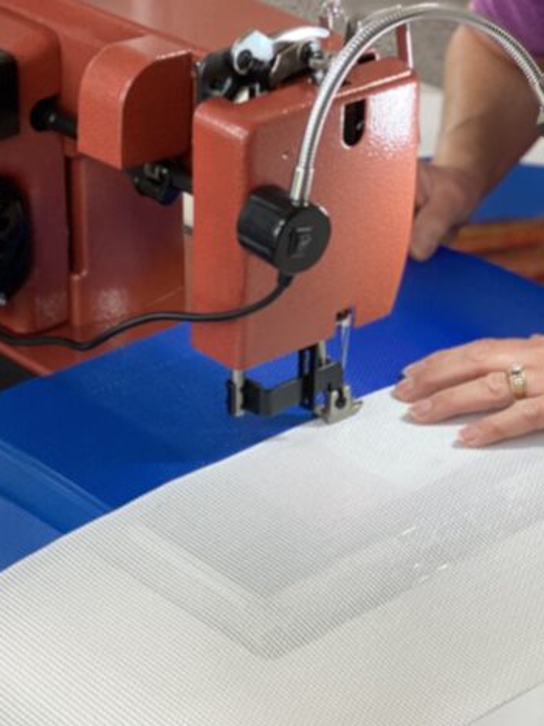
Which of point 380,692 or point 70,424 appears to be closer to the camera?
point 380,692

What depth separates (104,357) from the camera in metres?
1.47

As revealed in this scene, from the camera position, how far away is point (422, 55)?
2856mm

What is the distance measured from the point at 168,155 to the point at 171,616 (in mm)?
308

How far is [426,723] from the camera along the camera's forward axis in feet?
3.67

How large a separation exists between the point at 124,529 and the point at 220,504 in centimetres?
7

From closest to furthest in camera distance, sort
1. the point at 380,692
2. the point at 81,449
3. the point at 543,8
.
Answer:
the point at 380,692
the point at 81,449
the point at 543,8

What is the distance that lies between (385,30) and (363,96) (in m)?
0.05

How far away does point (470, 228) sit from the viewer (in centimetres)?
196

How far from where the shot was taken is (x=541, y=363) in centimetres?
141

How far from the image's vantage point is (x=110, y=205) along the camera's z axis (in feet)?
4.77

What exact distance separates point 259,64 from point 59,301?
1.03 feet

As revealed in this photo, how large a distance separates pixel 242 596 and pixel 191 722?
114 mm

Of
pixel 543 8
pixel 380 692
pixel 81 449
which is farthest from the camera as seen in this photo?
pixel 543 8

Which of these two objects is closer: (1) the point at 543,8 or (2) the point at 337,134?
(2) the point at 337,134

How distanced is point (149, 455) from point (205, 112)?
0.25 m

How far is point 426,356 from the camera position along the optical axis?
149cm

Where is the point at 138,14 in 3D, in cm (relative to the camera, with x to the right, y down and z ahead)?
(-9, -23, 135)

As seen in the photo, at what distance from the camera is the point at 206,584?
1.23 metres

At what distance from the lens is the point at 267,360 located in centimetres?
134

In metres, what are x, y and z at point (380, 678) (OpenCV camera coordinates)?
(0.06, 0.18, 1.15)

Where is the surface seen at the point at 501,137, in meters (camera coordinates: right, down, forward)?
(0.20, -0.20, 1.77)
